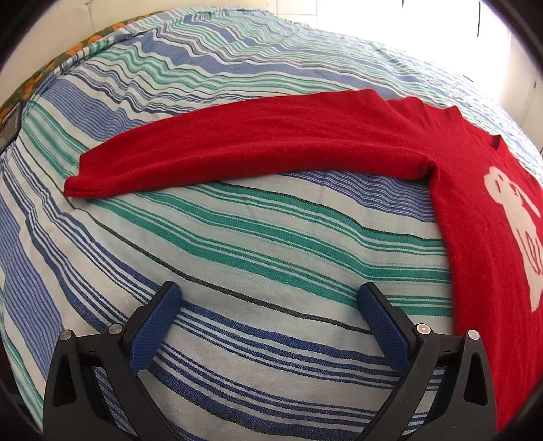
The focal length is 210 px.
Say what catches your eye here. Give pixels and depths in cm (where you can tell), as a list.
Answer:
- red long-sleeved sweater (475, 217)
- striped bedspread (238, 257): 9.8 cm

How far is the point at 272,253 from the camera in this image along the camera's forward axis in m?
0.10

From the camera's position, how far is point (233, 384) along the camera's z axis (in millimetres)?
66

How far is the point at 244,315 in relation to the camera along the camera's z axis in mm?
81

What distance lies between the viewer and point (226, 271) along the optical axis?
9.4 centimetres

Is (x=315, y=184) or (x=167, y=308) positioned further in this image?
(x=315, y=184)

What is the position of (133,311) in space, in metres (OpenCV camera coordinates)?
(-0.065, 0.042, 0.081)

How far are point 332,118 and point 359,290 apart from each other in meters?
0.15

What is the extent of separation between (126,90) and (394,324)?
1.237 ft

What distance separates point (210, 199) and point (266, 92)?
160mm

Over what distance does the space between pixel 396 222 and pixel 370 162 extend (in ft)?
0.16

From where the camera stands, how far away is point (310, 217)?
0.11m

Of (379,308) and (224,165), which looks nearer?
(379,308)

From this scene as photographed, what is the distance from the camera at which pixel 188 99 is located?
0.686 ft

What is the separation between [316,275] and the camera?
90 millimetres

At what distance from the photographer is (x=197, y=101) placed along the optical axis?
20.5 centimetres

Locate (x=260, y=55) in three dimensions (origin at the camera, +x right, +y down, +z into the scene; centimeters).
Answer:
(-1.3, -32.6, 30.9)
